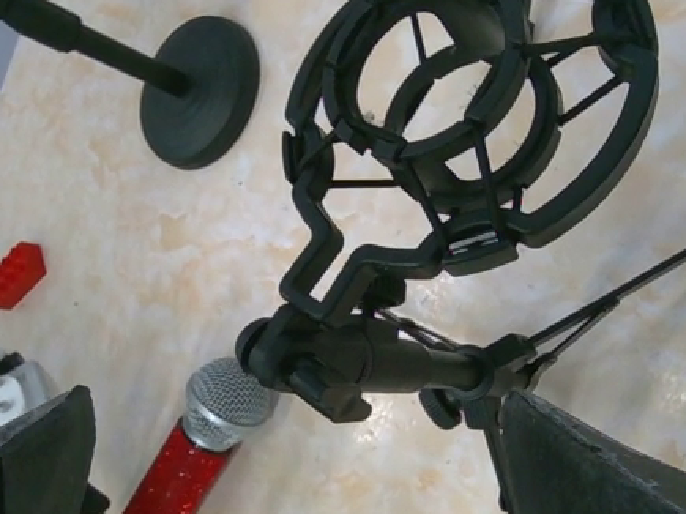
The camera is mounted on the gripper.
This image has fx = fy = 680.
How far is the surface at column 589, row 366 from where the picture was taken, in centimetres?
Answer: about 31.6 cm
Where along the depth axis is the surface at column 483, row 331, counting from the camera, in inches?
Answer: about 13.7 in
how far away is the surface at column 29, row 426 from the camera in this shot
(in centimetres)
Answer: about 11.2 cm
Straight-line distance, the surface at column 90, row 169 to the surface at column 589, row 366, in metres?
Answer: about 0.432 m
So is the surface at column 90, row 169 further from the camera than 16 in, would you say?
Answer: yes
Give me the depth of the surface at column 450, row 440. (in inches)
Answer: about 13.7 in
